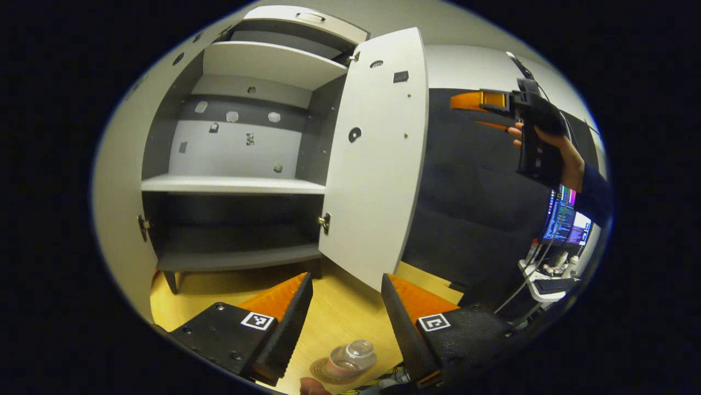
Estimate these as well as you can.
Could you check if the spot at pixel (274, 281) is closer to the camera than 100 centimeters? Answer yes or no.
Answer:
Yes.
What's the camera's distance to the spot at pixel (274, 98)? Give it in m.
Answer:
Around 0.496 meters.
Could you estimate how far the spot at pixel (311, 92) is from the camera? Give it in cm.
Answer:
Around 56.7 centimeters.
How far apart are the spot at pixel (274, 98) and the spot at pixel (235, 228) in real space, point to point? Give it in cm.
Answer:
Around 52.6 centimeters.
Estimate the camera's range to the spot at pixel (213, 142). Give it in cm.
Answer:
Around 42.2 centimeters.
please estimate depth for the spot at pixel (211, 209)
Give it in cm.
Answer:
Around 44.2 centimeters.
